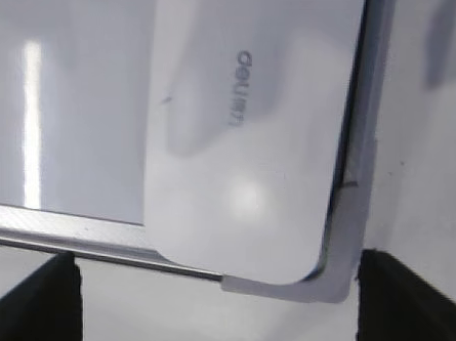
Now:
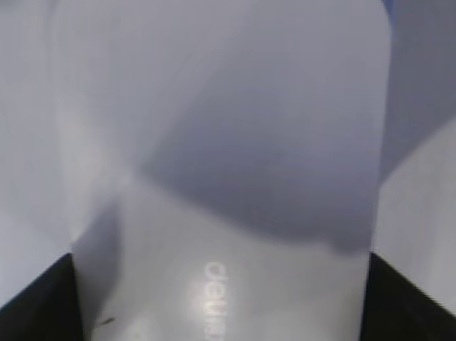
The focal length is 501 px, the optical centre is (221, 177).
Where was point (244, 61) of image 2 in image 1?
out of view
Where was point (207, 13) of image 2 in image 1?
out of view
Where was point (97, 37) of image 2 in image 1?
out of view
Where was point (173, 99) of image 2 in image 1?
out of view
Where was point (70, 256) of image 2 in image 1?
on the gripper
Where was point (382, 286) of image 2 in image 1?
on the gripper
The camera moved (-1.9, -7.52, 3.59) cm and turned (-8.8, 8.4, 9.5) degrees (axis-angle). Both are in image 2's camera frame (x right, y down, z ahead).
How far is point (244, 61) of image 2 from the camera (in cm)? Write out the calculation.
Match in image 1: out of view, so can't triangulate
Depth by eye: about 8.5 cm
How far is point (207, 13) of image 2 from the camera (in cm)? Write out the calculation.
Match in image 1: out of view, so can't triangulate
Depth by eye: about 8.3 cm
